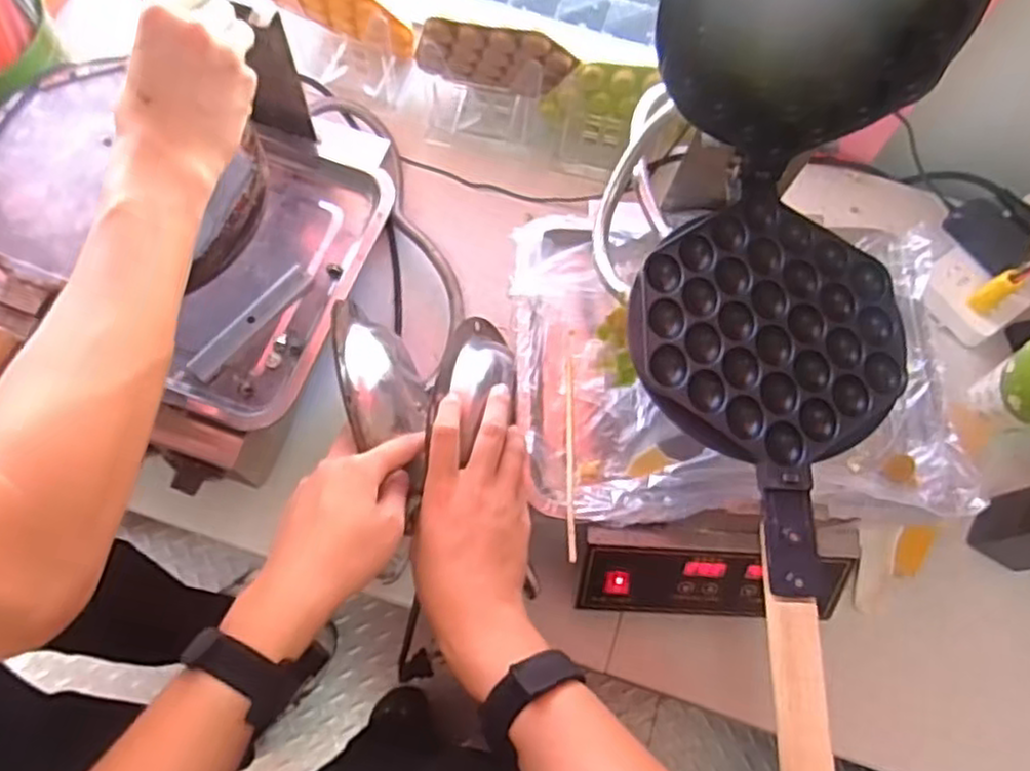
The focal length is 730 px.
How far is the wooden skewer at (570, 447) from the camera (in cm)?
56.4
